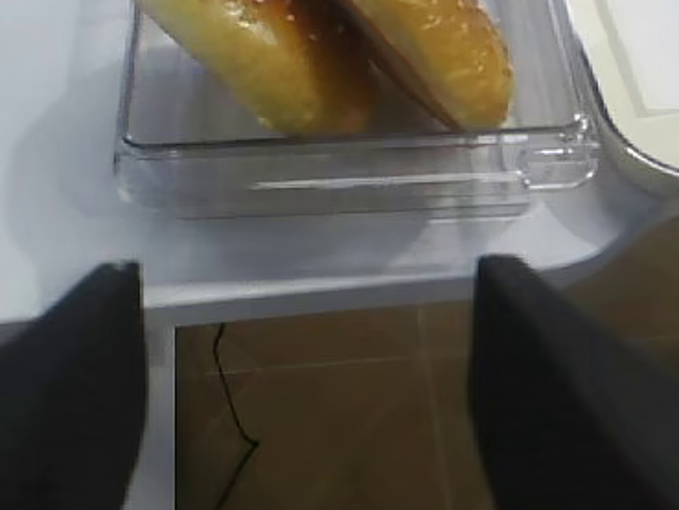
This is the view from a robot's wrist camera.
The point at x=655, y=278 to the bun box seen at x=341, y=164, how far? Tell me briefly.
Looks like 98.6 cm.
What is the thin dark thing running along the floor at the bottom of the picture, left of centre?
A thin black cable
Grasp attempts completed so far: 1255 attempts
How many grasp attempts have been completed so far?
So far, 1255 grasp attempts have been completed.
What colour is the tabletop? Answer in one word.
White
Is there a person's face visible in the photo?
No, there is no face in view.
